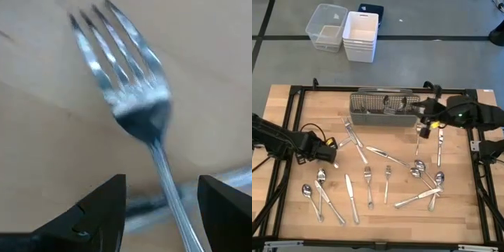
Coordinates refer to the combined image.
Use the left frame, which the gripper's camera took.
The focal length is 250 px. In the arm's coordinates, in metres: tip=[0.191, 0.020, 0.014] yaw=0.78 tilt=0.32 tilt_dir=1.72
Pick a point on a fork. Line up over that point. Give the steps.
Fork: pixel (129, 85)
Spot straight below the gripper: (142, 174)
Offset right in the picture ≈ -0.007 m
Offset up in the picture ≈ 0.046 m
Picture right, in the arm's axes = (cos(yaw), sin(yaw)) = (cos(0.78), sin(0.78)) = (0.711, 0.703)
Picture up, in the arm's axes = (-sin(yaw), cos(yaw)) = (-0.703, 0.711)
Move = offset right * picture right + offset up * picture up = -0.007 * (0.711, 0.703) + 0.046 * (-0.703, 0.711) = (-0.037, 0.028) m
New position = tip + move = (0.191, 0.020) + (-0.037, 0.028) = (0.154, 0.048) m
Distance to move = sqrt((-0.037)^2 + 0.028^2) = 0.046 m
Lined up already (within 0.02 m)? 0.046 >= 0.02, so no
